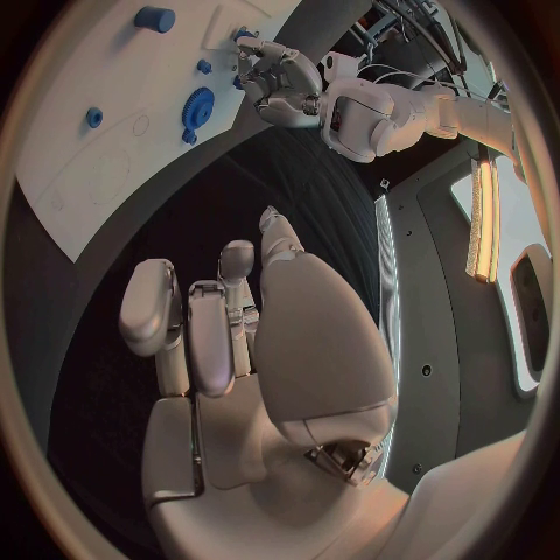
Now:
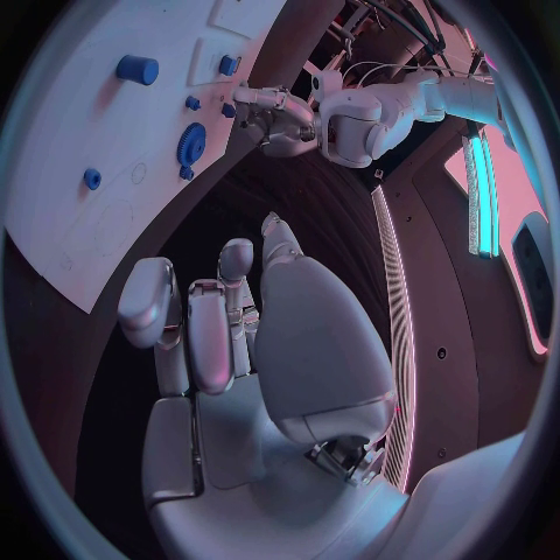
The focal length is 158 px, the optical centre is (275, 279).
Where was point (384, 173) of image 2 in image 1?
[390, 184]
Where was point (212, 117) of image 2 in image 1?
[223, 85]
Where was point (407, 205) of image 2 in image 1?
[409, 220]
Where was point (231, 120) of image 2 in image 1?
[241, 94]
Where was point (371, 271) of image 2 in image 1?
[366, 277]
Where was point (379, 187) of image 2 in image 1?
[383, 196]
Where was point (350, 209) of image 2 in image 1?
[352, 212]
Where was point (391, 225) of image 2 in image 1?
[391, 237]
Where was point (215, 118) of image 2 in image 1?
[225, 87]
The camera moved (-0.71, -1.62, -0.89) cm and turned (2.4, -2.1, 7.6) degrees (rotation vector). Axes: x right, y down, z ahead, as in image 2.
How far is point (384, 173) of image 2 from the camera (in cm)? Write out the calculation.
Match in image 1: (390, 184)
Lens distortion: too large to triangulate
Estimated depth ~ 235.9 cm
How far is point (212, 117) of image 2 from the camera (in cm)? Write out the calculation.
Match in image 1: (223, 85)
Lens distortion: too large to triangulate
Estimated depth ~ 20.6 cm
